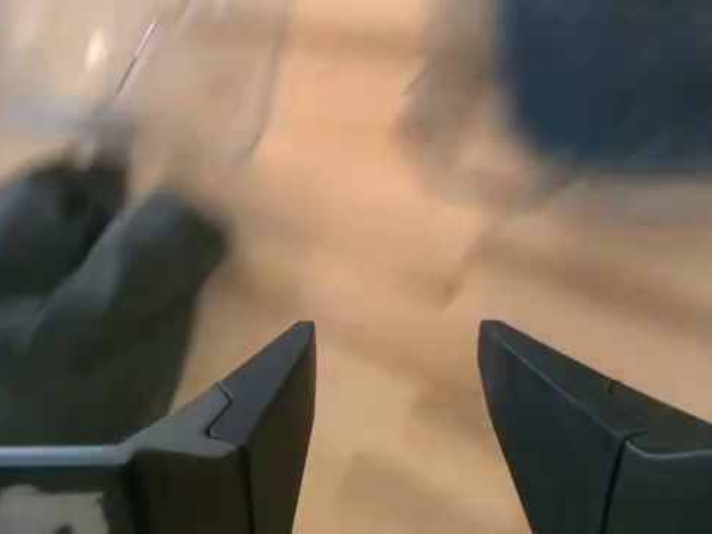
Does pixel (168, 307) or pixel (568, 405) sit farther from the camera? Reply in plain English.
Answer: Pixel (168, 307) lies farther out.
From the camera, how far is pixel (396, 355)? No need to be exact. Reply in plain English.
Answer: The depth is 259 mm.
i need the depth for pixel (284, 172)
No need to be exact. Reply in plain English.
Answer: Depth: 296 mm.
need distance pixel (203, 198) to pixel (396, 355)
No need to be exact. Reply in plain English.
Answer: approx 165 mm
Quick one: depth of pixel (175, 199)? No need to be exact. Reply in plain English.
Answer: Close to 308 mm.
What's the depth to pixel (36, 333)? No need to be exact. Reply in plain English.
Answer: Somewhere near 286 mm.
